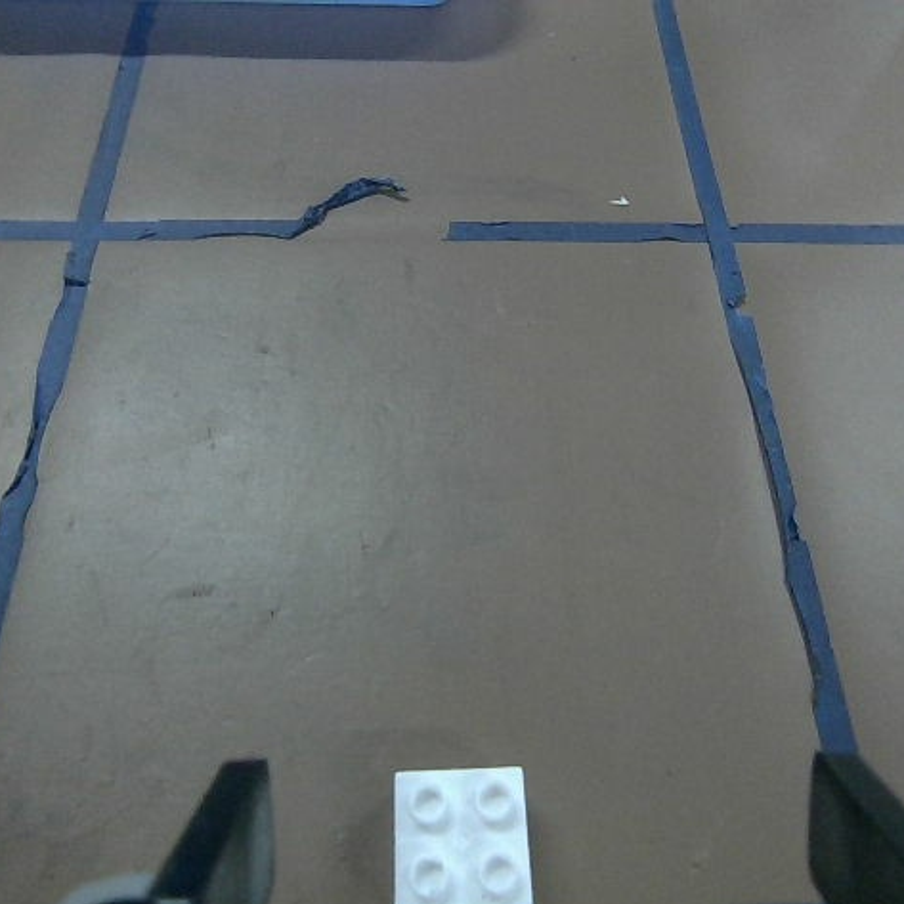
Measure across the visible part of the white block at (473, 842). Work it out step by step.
Real size ≈ 3.1 cm
Edge pixels: (397, 844), (528, 841)
Apparent size = √((528 − 397)² + (844 − 841)²) = 131 px
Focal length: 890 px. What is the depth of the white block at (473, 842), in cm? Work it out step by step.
Depth = focal length × real size / apparent size = 890 × 3.1 / 131 = 21.1 cm
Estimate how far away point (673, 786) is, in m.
0.240
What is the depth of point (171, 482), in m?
0.282
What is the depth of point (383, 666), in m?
0.254
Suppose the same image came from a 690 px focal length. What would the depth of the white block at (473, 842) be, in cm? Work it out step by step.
Depth = focal length × real size / apparent size = 690 × 3.1 / 131 = 16.3 cm
